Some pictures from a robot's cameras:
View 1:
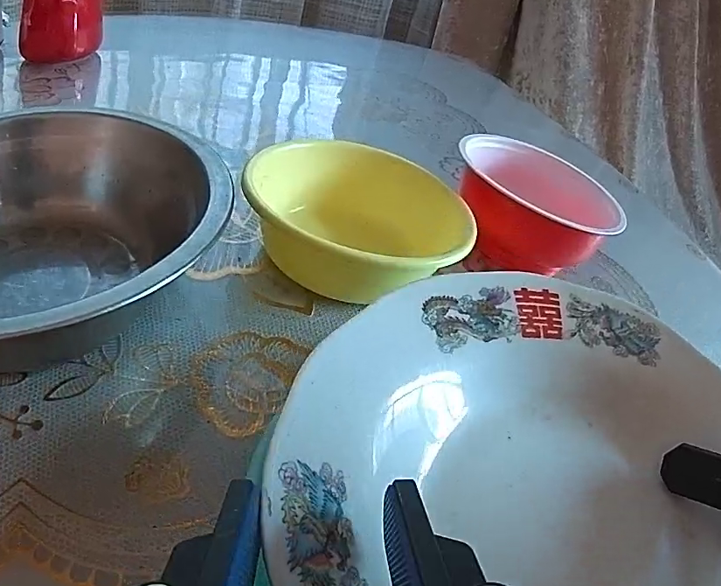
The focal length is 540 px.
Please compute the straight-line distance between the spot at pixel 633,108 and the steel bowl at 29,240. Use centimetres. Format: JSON {"estimate_cm": 103.0}
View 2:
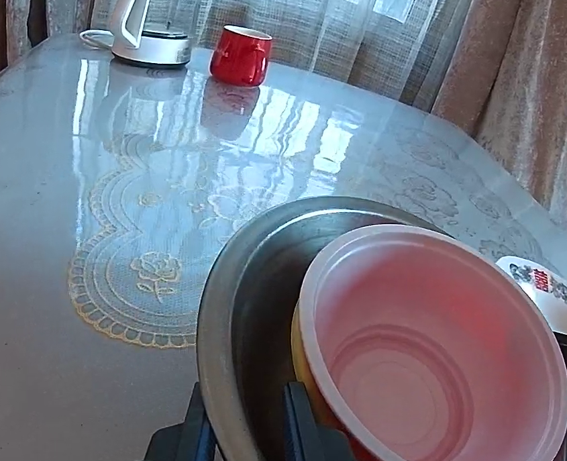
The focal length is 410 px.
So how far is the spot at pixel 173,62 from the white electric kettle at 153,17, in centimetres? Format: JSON {"estimate_cm": 9.2}
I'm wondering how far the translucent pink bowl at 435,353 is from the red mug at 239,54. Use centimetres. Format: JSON {"estimate_cm": 54.0}
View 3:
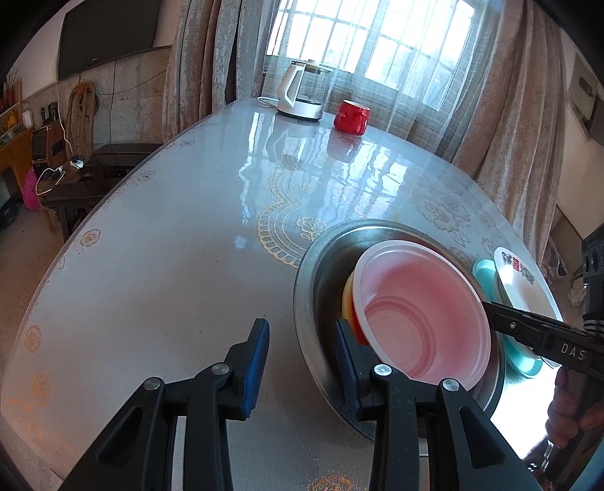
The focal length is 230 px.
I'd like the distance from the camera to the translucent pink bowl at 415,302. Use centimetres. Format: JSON {"estimate_cm": 17.2}
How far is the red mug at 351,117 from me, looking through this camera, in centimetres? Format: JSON {"estimate_cm": 50.5}
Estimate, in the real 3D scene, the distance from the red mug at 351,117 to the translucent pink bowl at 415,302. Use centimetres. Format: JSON {"estimate_cm": 53.1}
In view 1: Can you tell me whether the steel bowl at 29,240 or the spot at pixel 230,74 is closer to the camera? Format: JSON {"estimate": "steel bowl at 29,240"}
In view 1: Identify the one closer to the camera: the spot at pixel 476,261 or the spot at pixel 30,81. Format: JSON {"estimate": "spot at pixel 476,261"}
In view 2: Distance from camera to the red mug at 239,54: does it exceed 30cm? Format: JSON {"estimate": true}
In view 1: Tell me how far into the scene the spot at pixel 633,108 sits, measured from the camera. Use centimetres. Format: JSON {"estimate_cm": 91.0}
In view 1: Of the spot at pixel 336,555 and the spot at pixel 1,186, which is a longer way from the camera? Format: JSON {"estimate": "spot at pixel 1,186"}
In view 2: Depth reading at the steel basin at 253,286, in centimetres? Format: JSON {"estimate_cm": 14.1}
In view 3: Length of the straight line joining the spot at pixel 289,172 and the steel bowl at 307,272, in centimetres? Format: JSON {"estimate_cm": 22.9}
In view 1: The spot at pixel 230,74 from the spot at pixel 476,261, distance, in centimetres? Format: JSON {"estimate_cm": 32.5}
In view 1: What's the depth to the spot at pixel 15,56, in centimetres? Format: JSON {"estimate_cm": 45.1}
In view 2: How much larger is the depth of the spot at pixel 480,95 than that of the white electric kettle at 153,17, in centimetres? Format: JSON {"estimate_cm": 49.9}
